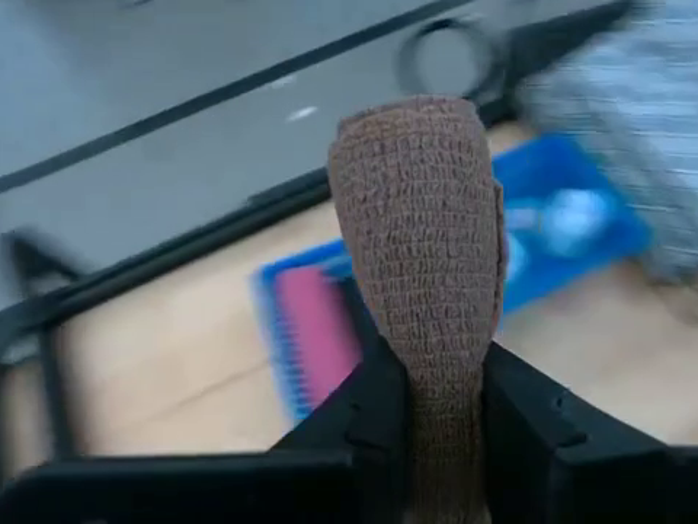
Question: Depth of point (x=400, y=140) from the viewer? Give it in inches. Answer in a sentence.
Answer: The depth of point (x=400, y=140) is 3 in.

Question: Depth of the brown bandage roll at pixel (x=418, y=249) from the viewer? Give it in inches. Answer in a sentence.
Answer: The depth of the brown bandage roll at pixel (x=418, y=249) is 3 in.

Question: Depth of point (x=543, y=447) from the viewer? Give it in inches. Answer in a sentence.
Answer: The depth of point (x=543, y=447) is 2 in.

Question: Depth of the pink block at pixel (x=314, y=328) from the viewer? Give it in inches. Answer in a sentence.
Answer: The depth of the pink block at pixel (x=314, y=328) is 13 in.

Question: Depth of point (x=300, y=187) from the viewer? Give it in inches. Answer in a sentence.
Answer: The depth of point (x=300, y=187) is 17 in.

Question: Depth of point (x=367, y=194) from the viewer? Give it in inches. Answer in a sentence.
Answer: The depth of point (x=367, y=194) is 3 in.

